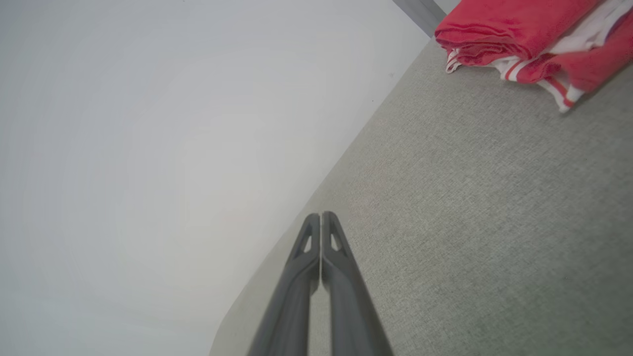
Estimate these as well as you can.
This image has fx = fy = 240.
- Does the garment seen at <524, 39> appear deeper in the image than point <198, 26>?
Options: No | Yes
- No
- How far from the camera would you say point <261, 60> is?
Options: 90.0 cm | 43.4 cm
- 43.4 cm
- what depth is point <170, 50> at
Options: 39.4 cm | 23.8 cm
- 39.4 cm
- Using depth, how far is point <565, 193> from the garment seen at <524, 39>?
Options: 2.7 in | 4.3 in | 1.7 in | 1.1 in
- 4.3 in
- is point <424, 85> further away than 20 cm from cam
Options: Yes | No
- Yes
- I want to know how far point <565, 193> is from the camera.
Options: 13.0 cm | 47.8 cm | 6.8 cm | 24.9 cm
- 13.0 cm
